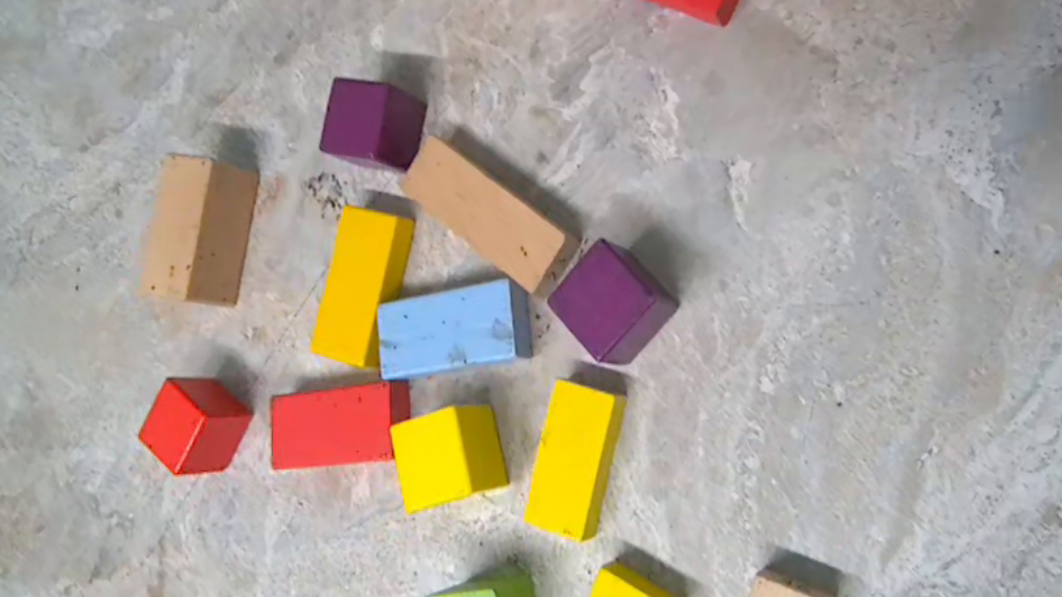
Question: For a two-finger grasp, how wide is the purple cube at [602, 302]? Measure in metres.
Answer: 0.034

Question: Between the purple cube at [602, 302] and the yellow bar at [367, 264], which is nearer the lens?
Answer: purple cube

